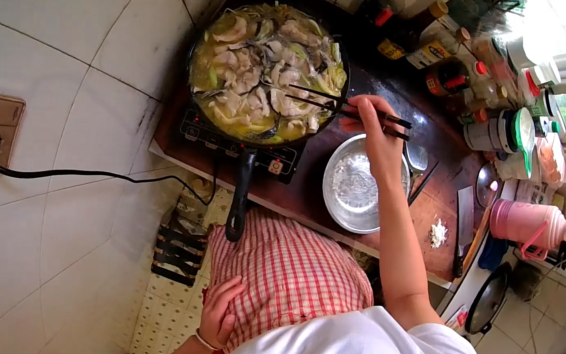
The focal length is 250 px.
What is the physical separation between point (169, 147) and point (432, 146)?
0.732 m

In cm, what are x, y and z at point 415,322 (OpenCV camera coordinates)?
(18.8, 19.5, 26.2)

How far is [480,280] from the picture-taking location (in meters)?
0.726

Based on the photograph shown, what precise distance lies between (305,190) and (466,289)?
32.54 inches

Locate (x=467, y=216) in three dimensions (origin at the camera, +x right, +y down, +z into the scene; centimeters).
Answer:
(63.4, 12.2, 66.2)

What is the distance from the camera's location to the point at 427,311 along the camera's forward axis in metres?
0.266

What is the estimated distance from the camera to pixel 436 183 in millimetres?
650

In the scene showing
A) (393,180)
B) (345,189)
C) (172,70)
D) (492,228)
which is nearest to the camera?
(393,180)

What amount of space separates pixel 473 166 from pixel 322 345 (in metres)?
0.795

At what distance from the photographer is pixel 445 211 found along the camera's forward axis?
665 millimetres

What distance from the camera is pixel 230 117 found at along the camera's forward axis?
1.434 feet

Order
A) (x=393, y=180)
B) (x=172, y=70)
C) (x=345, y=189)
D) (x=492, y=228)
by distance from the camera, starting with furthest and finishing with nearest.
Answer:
(x=492, y=228) > (x=345, y=189) > (x=172, y=70) > (x=393, y=180)

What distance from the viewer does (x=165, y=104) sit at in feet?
1.808

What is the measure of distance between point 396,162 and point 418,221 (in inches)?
17.99

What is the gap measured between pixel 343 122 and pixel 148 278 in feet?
4.784

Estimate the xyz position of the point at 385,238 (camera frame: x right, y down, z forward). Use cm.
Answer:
(15.7, 9.1, 34.6)

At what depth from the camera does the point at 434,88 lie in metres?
0.575

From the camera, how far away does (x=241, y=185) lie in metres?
0.425

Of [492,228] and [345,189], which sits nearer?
[345,189]

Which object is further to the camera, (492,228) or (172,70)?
(492,228)

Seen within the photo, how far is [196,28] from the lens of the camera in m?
0.490

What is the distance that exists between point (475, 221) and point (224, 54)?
37.27 inches
